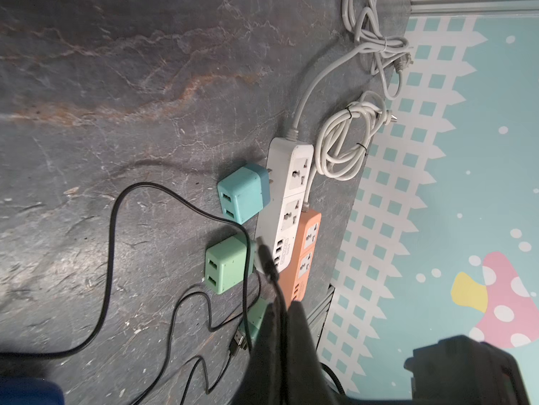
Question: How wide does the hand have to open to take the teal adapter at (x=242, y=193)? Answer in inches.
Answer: About 2.1 inches.

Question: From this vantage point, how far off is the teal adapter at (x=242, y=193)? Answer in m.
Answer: Roughly 0.214 metres from the viewpoint.

